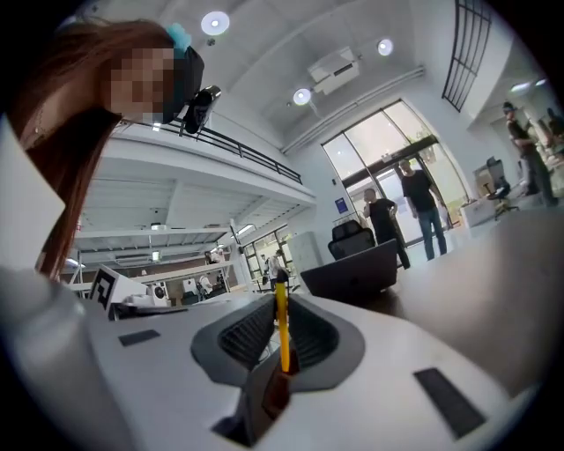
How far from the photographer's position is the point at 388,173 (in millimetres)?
3431

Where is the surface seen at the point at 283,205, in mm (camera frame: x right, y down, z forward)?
(-11, -650, 4504)

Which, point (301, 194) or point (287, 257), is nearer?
point (301, 194)

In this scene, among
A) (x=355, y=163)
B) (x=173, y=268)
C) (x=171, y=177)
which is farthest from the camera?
(x=173, y=268)

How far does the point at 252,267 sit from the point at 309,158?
580.0cm

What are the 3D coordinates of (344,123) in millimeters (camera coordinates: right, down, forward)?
(2201, -3681, 3916)

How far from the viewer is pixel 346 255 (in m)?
1.45

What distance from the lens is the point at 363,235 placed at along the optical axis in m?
1.40

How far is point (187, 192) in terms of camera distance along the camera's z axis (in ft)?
7.15

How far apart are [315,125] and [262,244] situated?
5.43 meters

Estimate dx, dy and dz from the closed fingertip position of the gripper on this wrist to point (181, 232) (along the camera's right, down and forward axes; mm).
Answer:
(-1085, 36, 1121)

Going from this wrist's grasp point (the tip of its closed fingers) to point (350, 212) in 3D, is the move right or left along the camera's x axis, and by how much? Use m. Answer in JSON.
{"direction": "right", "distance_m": 2.101}

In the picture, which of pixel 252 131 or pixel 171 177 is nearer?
pixel 171 177

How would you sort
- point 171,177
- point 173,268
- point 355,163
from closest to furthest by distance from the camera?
1. point 171,177
2. point 355,163
3. point 173,268

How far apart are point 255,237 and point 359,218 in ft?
14.87

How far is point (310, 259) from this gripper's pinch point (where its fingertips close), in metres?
4.34

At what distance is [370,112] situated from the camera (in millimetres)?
3396

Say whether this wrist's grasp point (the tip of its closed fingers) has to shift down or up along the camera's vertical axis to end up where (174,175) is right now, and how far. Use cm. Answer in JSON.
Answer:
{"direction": "up", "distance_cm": 72.2}

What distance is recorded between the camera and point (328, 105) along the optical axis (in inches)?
153.38

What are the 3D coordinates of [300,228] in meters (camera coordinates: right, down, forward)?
(0.637, 0.144, 4.855)

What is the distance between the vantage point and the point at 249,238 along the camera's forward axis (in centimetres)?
646.8

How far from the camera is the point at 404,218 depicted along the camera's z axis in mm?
3193

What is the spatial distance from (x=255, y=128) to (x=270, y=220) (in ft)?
11.43

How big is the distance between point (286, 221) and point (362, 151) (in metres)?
3.79

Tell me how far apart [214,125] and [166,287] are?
6.22 meters

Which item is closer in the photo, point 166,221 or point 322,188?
point 166,221

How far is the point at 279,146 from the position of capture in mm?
4631
